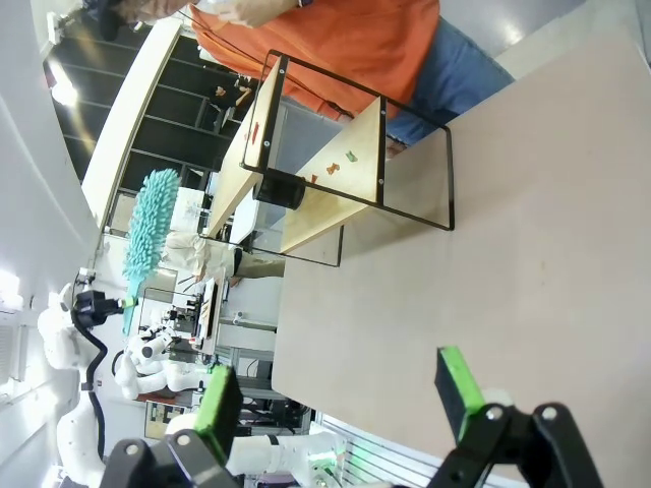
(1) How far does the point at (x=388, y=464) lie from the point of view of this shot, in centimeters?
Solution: 78.6 centimeters
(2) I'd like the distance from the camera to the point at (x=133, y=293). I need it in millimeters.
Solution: 790 millimeters
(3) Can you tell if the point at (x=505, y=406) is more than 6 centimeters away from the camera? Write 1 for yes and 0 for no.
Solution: 1
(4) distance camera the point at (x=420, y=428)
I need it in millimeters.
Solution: 546 millimeters
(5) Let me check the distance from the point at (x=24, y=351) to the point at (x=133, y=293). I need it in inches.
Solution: 115.0 inches
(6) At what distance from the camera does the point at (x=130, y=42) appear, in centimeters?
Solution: 507.0 centimeters
